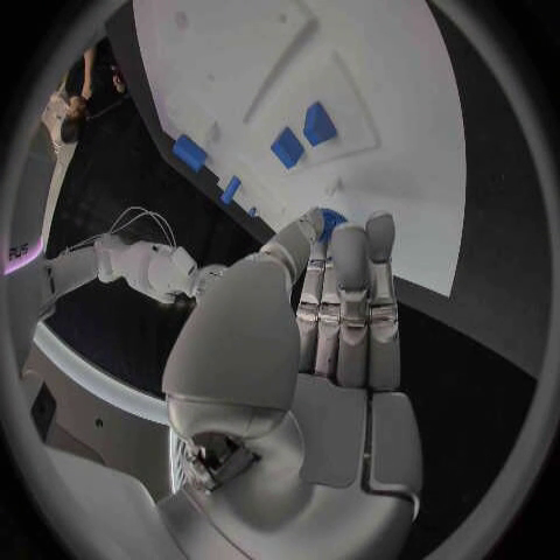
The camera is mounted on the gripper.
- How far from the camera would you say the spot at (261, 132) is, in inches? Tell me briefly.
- The distance between the lens and the spot at (261, 132) is 4.9 inches.
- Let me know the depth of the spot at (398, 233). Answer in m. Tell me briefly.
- From the viewpoint of this photo, the spot at (398, 233) is 0.129 metres away.
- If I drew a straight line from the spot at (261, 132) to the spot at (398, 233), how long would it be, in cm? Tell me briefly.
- Measured in 3D, the distance from the spot at (261, 132) to the spot at (398, 233) is 15.3 centimetres.
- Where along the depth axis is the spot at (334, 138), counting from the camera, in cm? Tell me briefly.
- Along the camera's viewing axis, the spot at (334, 138) is 8.7 centimetres out.
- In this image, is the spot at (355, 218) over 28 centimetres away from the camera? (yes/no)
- no
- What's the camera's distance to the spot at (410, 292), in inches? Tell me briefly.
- The spot at (410, 292) appears at a camera distance of 8.6 inches.
